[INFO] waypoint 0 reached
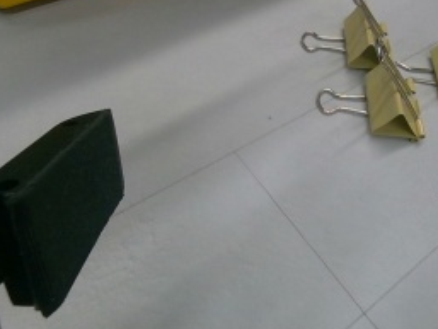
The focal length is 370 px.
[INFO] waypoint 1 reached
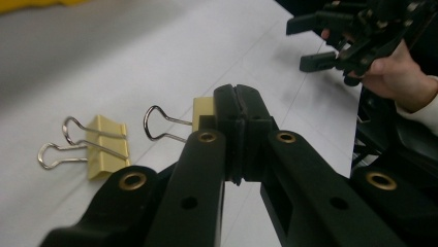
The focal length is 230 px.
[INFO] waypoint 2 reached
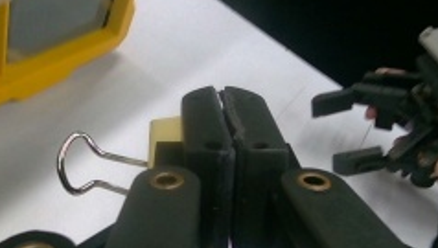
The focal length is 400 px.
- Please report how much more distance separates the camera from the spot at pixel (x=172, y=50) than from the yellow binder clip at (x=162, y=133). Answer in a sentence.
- From the camera, the spot at pixel (x=172, y=50) is more distant than the yellow binder clip at (x=162, y=133) by 33.1 centimetres.
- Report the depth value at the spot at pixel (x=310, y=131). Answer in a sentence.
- The range from the camera to the spot at pixel (x=310, y=131) is 44.6 centimetres.
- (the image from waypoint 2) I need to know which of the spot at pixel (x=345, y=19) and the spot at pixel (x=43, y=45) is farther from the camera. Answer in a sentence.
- Comparing the spot at pixel (x=345, y=19) with the spot at pixel (x=43, y=45), the object at greater depth is the spot at pixel (x=345, y=19).
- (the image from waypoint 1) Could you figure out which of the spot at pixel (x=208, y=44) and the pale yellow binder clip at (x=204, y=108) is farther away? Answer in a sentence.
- Measured from the camera, the farther of the spot at pixel (x=208, y=44) and the pale yellow binder clip at (x=204, y=108) is the spot at pixel (x=208, y=44).
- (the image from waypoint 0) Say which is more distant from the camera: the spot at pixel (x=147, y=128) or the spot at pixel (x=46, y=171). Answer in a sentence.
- In terms of distance to the camera, between the spot at pixel (x=147, y=128) and the spot at pixel (x=46, y=171) the larger belongs to the spot at pixel (x=147, y=128).
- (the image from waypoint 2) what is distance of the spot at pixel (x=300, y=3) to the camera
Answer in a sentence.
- The spot at pixel (x=300, y=3) is at a depth of 134.4 centimetres.
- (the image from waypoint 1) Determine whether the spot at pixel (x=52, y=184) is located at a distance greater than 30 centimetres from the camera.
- nope
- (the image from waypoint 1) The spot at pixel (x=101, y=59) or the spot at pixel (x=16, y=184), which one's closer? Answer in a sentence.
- Of the spot at pixel (x=16, y=184) and the spot at pixel (x=101, y=59), the one in front from the camera's view is the spot at pixel (x=16, y=184).
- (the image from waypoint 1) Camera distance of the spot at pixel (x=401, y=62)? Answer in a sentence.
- The z-distance from the camera to the spot at pixel (x=401, y=62) is 28.5 centimetres.
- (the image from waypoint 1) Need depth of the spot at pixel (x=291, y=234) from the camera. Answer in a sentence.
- Relative to the camera, the spot at pixel (x=291, y=234) sits at a depth of 6.4 centimetres.
